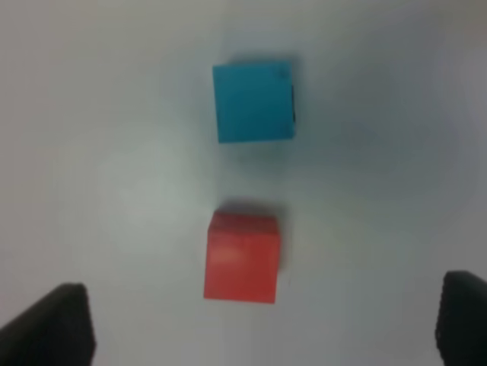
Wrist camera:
Question: Ranked by vertical place in the image, with rank 1 nearest the top edge, which of the loose red cube near (241, 258) or the loose cyan-blue cube near (254, 101) has the higher-numbered rank?
Answer: the loose red cube

Question: If the picture were mirrored top-to-bottom, would the loose cyan-blue cube near (254, 101) then sit nearer the bottom edge than the loose red cube near (241, 258)?
Answer: yes

